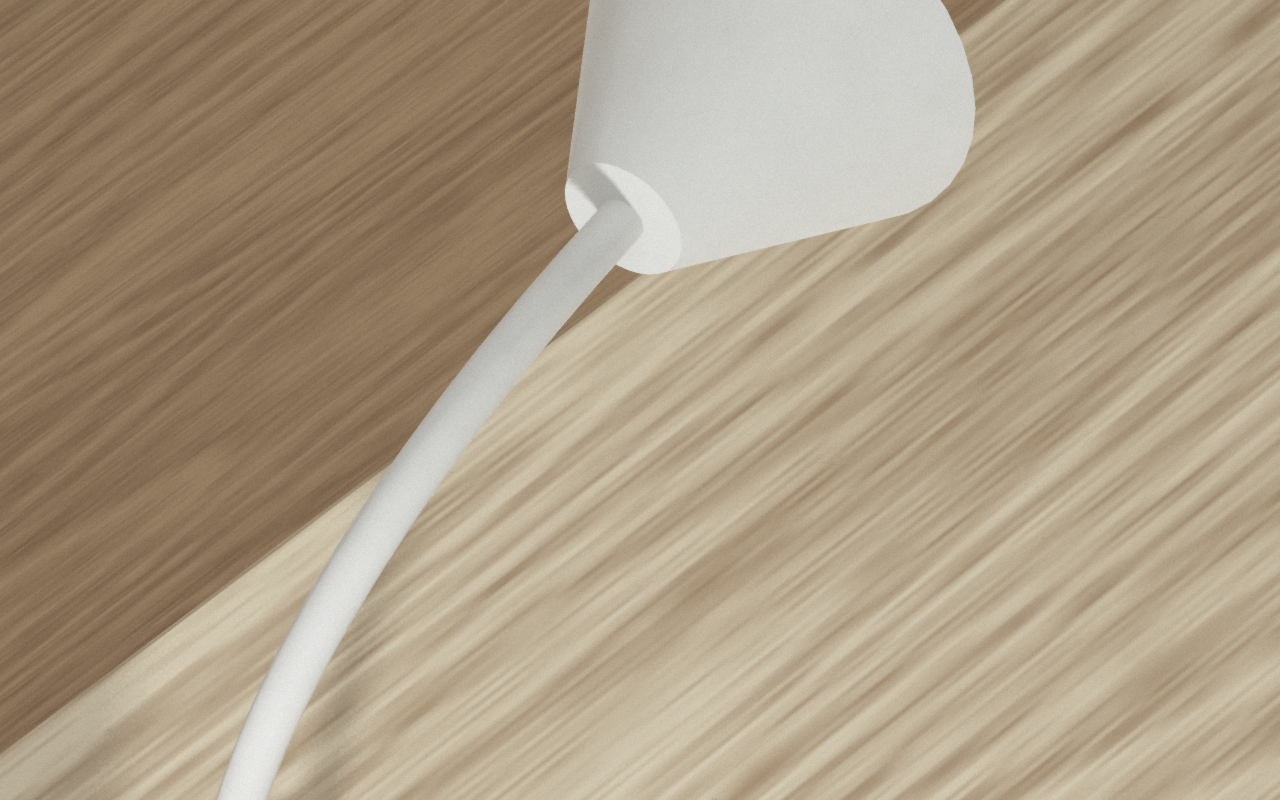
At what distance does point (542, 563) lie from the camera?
1353 millimetres

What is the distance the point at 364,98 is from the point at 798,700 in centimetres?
91.5

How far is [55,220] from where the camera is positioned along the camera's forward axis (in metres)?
2.143

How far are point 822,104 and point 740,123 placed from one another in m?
0.026

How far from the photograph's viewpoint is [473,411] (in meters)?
0.943

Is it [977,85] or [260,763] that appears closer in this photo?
[260,763]

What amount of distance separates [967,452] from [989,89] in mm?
156

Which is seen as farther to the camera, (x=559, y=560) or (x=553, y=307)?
(x=559, y=560)

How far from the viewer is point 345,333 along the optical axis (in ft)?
6.962

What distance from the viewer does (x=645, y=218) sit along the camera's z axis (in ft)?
3.217

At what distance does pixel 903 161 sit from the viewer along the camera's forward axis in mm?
1008

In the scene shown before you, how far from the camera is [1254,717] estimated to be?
1335 millimetres

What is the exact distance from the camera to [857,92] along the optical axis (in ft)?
3.234

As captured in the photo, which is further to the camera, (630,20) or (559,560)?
(559,560)

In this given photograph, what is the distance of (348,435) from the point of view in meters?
2.104

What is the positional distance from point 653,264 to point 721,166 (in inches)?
1.49

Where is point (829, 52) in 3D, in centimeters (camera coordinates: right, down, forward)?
(5.5, -10.0, 98.0)

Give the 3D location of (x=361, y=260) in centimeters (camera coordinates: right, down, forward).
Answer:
(-17.5, -8.7, 213.5)

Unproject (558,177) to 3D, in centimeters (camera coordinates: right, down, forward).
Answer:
(-5.1, -14.0, 215.0)

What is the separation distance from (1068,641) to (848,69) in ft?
1.386

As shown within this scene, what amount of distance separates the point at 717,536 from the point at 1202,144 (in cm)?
26.0
